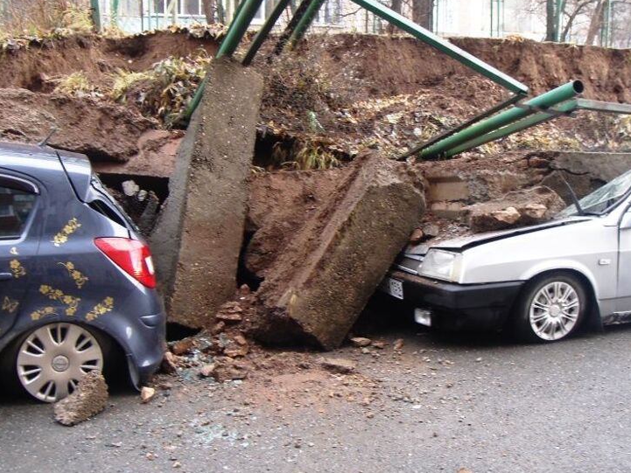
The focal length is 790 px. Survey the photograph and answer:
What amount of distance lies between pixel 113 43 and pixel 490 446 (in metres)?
8.21

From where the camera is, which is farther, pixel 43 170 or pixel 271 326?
pixel 271 326

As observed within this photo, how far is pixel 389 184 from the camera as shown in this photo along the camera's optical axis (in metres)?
6.41

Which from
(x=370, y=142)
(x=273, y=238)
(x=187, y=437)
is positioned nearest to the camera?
(x=187, y=437)

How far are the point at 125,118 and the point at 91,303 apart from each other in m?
3.87

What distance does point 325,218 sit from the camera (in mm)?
7057

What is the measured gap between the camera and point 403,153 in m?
9.30

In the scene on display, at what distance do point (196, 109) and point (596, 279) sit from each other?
158 inches

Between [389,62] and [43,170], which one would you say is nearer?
[43,170]

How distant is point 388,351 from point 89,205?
2.63 m

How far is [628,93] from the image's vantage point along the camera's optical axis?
14.2 m

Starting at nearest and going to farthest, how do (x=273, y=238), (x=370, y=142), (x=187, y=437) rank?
(x=187, y=437), (x=273, y=238), (x=370, y=142)

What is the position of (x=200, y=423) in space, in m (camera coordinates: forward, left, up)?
(4.80, 0.69, -1.13)

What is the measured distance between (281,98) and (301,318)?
3.96 meters

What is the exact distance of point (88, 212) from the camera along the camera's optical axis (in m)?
5.01

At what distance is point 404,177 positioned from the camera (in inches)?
260

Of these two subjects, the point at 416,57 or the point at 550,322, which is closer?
the point at 550,322

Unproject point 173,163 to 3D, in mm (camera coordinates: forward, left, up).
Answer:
(8079, 1437, 738)

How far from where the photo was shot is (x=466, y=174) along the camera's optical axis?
7935 millimetres

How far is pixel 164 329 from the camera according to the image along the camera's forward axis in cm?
530

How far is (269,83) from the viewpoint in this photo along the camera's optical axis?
913cm

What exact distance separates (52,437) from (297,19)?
16.6 feet

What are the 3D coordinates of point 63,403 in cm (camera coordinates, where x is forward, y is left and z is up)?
(480, 151, -100)
